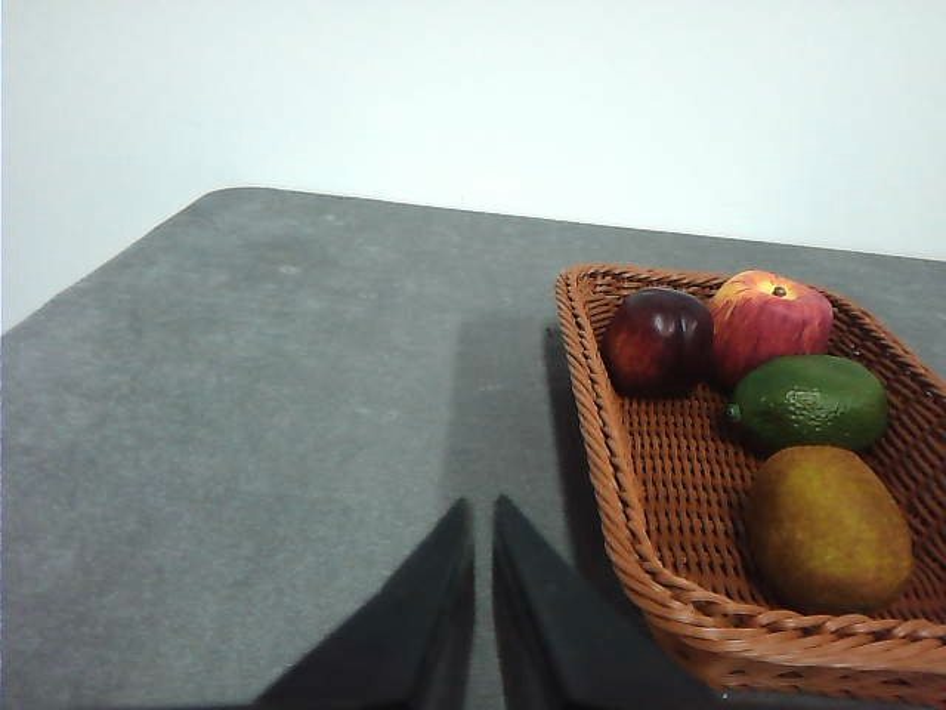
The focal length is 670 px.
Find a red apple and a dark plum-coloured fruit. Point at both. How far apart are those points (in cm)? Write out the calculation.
Red apple: at (769, 318), depth ~ 37.8 cm
Dark plum-coloured fruit: at (659, 340), depth ~ 37.5 cm
Difference in the image plane ~ 6.3 cm
Depth difference = 37.8 - 37.5 = 0.3 cm
Distance = sqrt(difference in the image plane**2 + depth difference**2) = sqrt(6.3**2 + 0.3**2) = 6.3 cm
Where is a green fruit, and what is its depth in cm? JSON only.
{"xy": [809, 400], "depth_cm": 33.5}
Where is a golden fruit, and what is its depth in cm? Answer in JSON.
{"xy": [828, 527], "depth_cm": 26.0}
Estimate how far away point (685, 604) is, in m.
0.205
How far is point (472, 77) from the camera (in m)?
0.658
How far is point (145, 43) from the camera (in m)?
0.642
